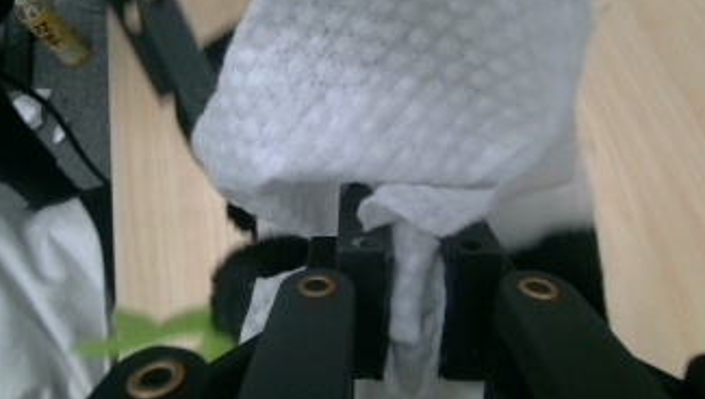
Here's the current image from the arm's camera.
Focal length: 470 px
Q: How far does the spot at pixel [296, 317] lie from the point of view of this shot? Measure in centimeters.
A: Roughly 6 centimeters.
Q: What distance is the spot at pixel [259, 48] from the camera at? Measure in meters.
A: The camera is 0.08 meters from the spot at pixel [259, 48].
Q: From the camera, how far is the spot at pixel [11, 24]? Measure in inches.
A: Its depth is about 44 inches.
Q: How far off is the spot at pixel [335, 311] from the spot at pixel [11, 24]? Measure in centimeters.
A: Close to 142 centimeters.
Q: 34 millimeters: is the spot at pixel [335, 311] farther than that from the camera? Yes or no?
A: Yes
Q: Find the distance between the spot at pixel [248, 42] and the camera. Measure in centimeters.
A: It's 8 centimeters away.
